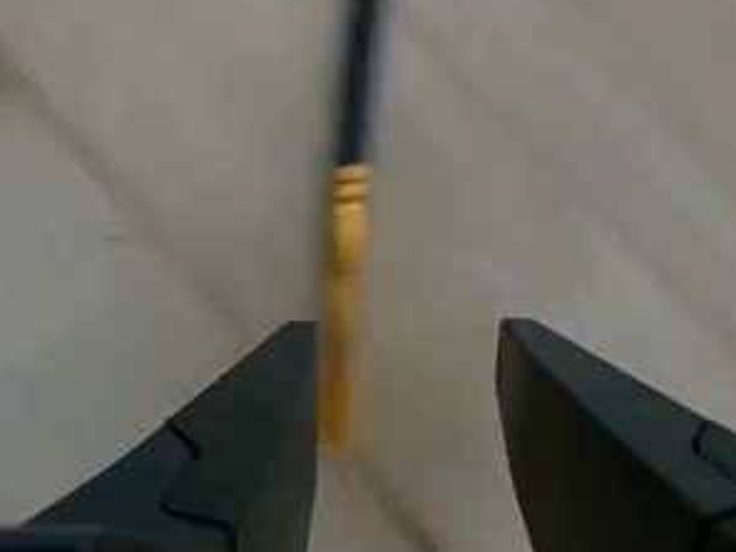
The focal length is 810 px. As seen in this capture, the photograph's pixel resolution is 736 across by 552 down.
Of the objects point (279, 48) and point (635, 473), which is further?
point (279, 48)

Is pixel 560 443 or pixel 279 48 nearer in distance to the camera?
pixel 560 443

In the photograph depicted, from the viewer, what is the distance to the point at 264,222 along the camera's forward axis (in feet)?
0.394

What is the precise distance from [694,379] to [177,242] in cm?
8.0

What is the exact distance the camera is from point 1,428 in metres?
0.117

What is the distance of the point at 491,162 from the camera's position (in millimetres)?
122

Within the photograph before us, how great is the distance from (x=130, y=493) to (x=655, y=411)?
0.048m

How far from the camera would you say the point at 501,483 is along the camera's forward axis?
0.122 m

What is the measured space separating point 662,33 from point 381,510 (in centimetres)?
8.4

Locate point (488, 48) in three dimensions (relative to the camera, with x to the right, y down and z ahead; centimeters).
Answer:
(1.8, -3.5, 12.2)

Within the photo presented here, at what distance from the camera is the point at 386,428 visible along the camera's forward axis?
121 millimetres

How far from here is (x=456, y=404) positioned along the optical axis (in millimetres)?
122

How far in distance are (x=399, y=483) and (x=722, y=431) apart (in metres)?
0.057

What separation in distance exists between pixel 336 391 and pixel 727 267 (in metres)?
0.062

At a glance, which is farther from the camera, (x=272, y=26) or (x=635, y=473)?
(x=272, y=26)

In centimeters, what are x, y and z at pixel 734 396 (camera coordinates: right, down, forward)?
(5.6, 1.8, 12.5)

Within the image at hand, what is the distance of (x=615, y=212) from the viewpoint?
0.124 m

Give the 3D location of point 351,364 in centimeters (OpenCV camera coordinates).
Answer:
(-0.2, 1.3, 12.1)

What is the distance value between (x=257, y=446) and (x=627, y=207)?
7.6cm

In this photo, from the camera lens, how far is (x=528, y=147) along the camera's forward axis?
0.403 ft

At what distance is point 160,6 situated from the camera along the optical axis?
0.119 meters
